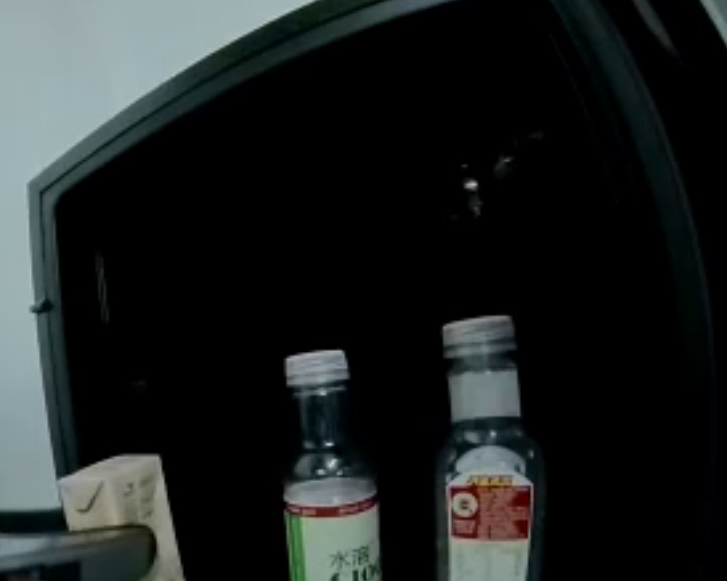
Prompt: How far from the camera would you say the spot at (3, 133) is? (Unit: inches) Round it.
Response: 22 in

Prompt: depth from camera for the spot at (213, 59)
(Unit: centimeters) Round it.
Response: 22 cm

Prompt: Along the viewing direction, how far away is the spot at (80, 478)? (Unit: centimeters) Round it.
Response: 15 cm

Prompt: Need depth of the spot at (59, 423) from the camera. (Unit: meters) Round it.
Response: 0.21 m

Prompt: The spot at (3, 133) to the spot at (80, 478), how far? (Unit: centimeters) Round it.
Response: 75 cm

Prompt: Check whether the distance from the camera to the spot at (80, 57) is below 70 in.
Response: Yes

